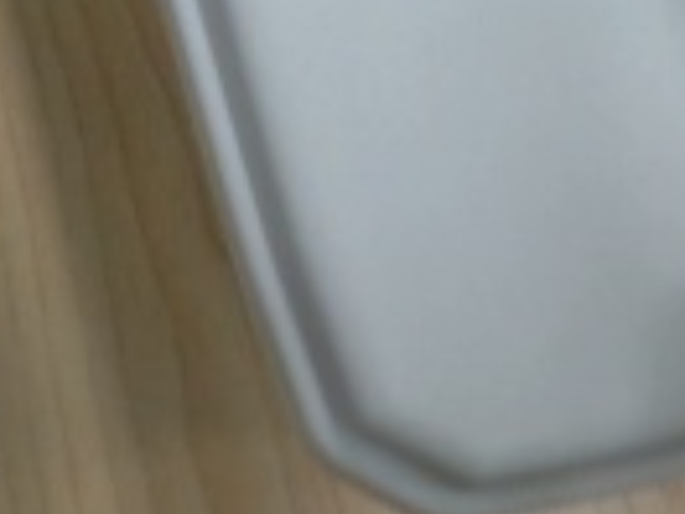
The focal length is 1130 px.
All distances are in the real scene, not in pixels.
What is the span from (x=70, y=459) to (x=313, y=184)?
15.5cm

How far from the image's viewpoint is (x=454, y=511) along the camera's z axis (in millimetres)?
135

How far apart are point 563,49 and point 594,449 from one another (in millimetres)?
49

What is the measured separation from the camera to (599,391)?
133mm

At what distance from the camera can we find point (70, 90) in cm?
27.8

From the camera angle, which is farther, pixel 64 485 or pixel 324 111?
pixel 64 485

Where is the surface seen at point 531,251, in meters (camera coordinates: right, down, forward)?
(0.023, 0.000, 0.134)

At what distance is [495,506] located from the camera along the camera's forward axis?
134 mm

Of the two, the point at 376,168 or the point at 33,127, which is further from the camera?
the point at 33,127

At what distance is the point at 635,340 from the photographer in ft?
0.438

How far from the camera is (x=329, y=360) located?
0.439ft

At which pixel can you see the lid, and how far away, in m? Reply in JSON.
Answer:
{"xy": [563, 49], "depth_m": 0.138}

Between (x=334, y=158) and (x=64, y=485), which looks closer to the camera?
(x=334, y=158)

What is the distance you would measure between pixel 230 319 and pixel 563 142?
0.150m

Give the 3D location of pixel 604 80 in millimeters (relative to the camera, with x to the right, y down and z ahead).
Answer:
(32, -21, 138)

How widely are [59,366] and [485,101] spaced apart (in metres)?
0.162

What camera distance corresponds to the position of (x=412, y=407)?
0.430ft

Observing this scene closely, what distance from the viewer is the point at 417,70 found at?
0.448ft
